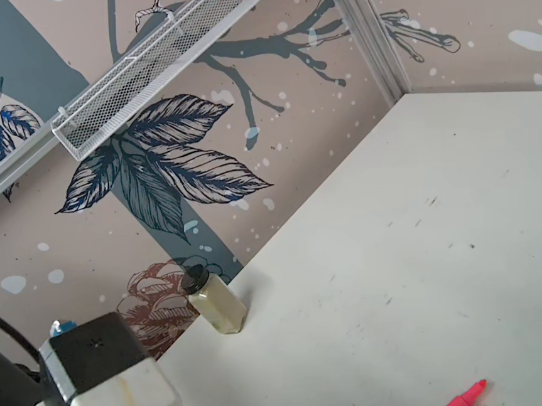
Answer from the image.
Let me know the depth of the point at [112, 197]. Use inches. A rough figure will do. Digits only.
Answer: 27
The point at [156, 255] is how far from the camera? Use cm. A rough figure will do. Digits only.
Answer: 73
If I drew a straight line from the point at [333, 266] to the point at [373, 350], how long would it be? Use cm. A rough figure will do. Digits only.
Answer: 15
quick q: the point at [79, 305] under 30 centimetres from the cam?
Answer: no
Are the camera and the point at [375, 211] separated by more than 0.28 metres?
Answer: yes
